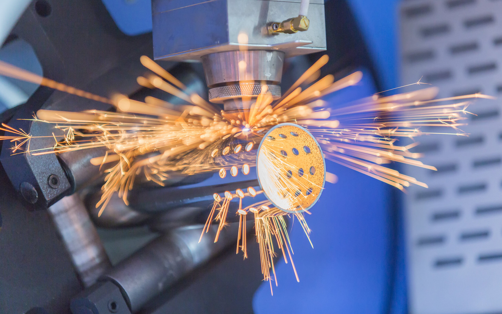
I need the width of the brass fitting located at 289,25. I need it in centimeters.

0.8 cm

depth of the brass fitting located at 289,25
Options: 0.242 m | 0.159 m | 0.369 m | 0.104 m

0.242 m

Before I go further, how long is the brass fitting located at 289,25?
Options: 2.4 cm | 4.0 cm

2.4 cm

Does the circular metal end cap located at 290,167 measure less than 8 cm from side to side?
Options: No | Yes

Yes

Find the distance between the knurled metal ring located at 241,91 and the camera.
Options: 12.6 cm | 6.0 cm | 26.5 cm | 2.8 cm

26.5 cm

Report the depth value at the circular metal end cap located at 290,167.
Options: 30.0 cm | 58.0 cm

30.0 cm

